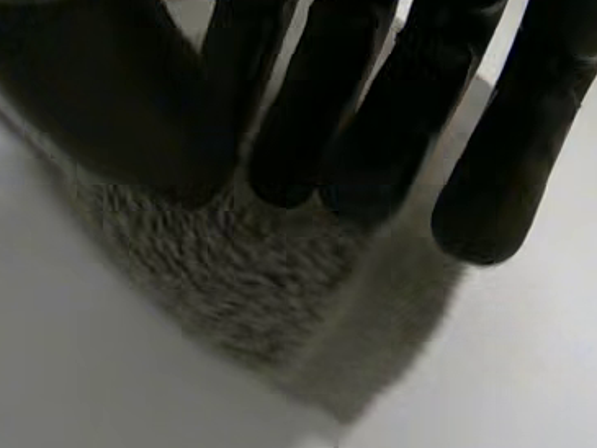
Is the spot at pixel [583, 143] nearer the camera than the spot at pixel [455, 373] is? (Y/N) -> N
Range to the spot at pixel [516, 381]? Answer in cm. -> Around 17.5 cm
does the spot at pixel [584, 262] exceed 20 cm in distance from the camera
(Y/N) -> Y
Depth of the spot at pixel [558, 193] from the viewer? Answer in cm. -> Around 27.5 cm
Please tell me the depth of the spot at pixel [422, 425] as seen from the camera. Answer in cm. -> Around 14.5 cm
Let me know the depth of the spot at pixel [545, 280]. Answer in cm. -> Around 21.7 cm
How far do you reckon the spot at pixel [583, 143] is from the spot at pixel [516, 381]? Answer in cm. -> Around 20.6 cm
